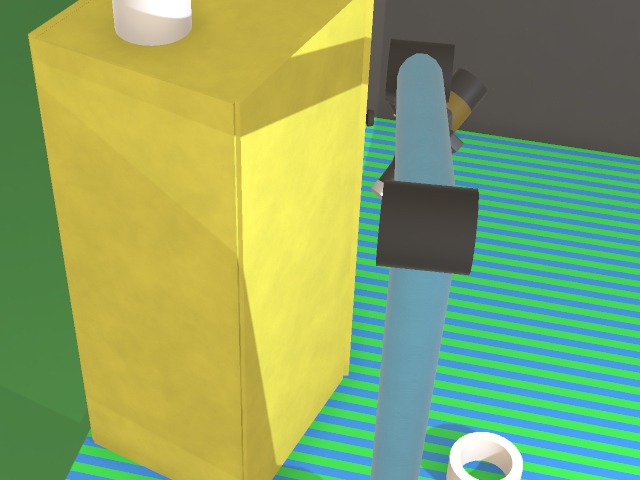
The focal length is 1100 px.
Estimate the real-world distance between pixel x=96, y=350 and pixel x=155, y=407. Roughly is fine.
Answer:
About 0.1 m
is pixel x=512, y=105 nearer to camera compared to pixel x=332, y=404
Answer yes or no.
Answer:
No
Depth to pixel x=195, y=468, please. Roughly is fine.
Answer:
About 1.6 m
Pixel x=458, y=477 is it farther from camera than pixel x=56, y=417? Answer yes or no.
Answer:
No
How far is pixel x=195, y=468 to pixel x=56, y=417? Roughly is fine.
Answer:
About 1.1 m
